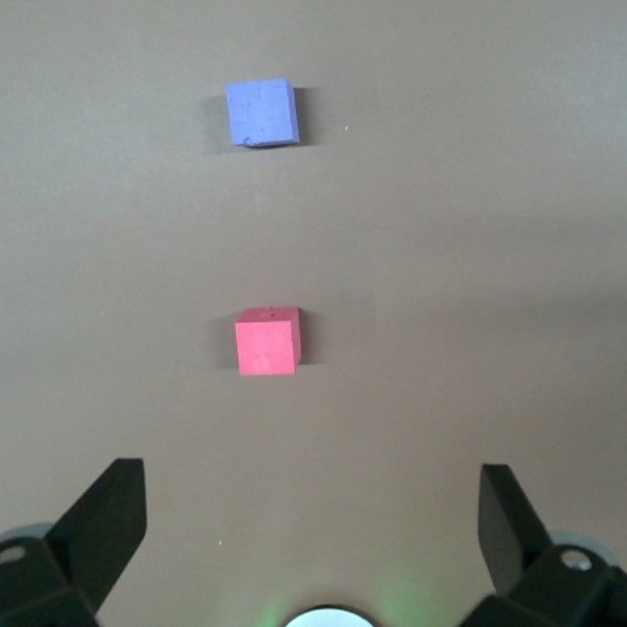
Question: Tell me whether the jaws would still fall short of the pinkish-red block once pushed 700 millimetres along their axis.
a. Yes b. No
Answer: b

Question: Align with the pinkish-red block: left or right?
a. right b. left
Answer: b

